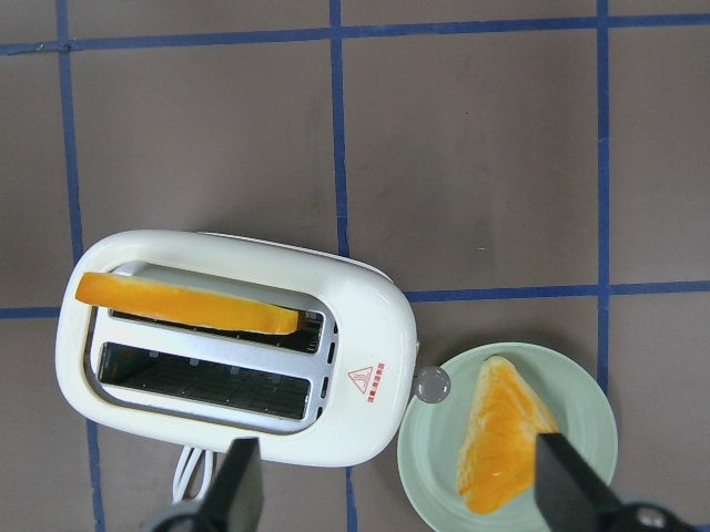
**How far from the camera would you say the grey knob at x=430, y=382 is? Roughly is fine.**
34 cm

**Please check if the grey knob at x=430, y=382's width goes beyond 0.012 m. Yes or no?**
yes

